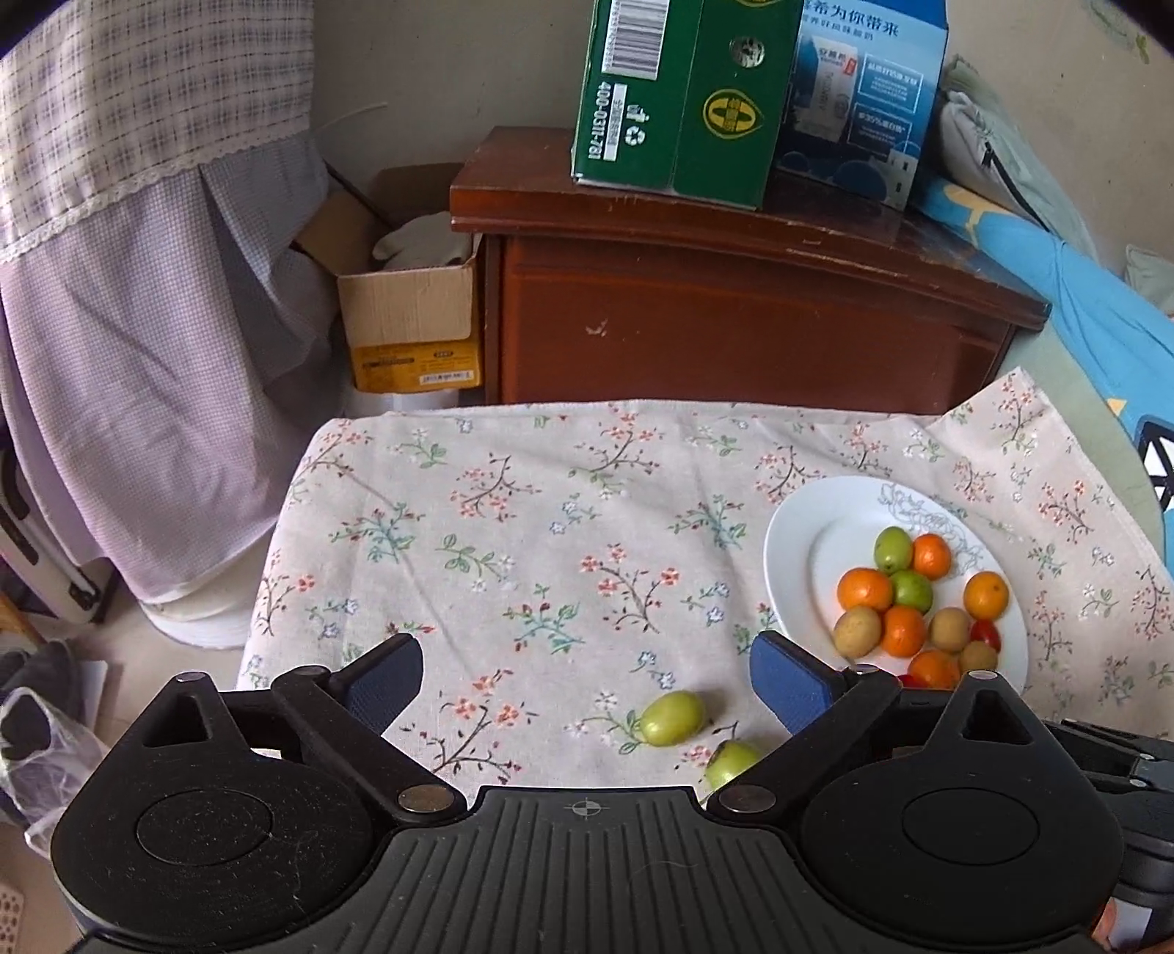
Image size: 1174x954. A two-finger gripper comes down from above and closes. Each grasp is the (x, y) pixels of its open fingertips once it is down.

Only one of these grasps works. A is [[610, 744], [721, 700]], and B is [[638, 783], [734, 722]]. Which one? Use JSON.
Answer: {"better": "A", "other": "slips"}

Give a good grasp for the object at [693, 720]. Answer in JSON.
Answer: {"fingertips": [[647, 687], [692, 764]]}

